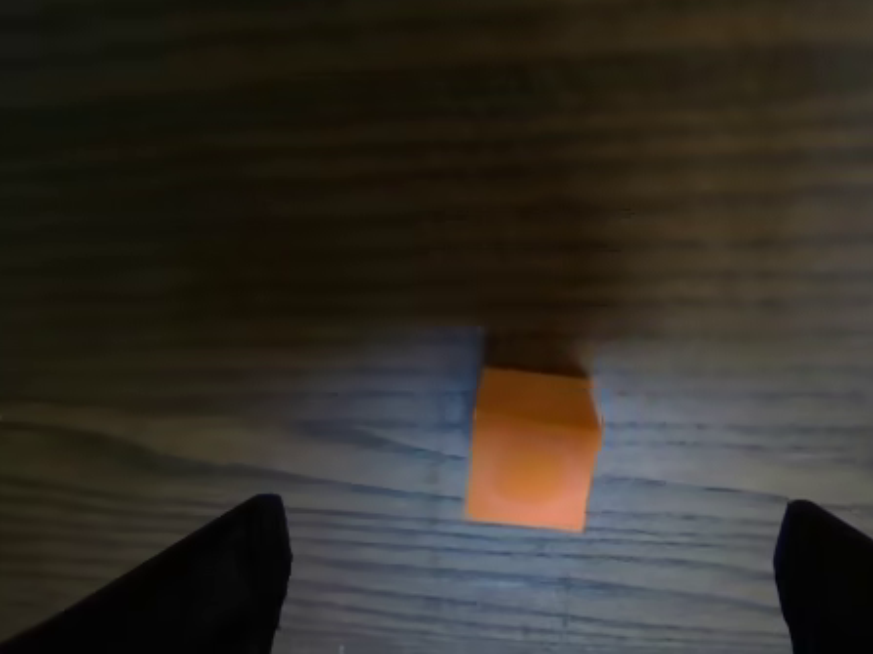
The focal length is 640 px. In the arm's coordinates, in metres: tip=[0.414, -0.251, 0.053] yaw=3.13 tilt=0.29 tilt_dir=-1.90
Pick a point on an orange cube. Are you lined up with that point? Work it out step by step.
Orange cube: pixel (536, 420)
Where the gripper would land: (522, 449)
Gap right in the picture ≈ 0.003 m
Gap up in the picture ≈ 0.005 m
Picture right, in the arm's axes = (cos(yaw), sin(yaw)) = (cos(3.13), sin(3.13)) = (-1.000, 0.012)
Picture up, in the arm's axes = (-sin(yaw), cos(yaw)) = (-0.012, -1.000)
Move = gap right * picture right + gap up * picture up = 0.003 * (-1.000, 0.012) + 0.005 * (-0.012, -1.000) = (-0.003, -0.005) m
New position = tip + move = (0.414, -0.251) + (-0.003, -0.005) = (0.411, -0.256) m
Length of the move = sqrt((-0.003)^2 + (-0.005)^2) = 0.006 m
Lined up (within 0.02 m)? 0.006 < 0.02, so yes
